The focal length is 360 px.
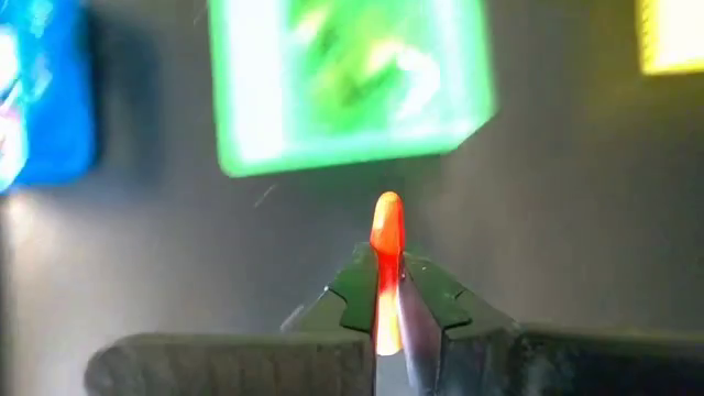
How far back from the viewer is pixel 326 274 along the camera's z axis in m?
0.206

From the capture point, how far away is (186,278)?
0.217 m

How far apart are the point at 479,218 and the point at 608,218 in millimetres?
67

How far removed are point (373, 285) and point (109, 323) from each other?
0.737 ft

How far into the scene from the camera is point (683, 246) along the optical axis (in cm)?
18.2

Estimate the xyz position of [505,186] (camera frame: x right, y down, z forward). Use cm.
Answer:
(8.2, -0.8, 19.4)

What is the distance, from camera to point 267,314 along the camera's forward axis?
20.9 centimetres

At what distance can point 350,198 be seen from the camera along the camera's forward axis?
0.672 feet

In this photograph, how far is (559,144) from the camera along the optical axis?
19.0 centimetres

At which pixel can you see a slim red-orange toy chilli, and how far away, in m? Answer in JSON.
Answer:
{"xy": [385, 259], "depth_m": 0.094}

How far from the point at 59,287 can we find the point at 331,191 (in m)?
0.189

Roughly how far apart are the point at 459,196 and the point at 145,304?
20.1 centimetres

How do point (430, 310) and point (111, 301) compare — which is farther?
point (111, 301)

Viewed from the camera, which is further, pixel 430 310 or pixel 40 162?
pixel 40 162

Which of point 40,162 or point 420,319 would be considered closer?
point 420,319

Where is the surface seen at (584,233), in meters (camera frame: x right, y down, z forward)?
(0.122, 0.017, 0.188)

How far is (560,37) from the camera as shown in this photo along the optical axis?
0.192 metres

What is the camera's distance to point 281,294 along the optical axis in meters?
0.209
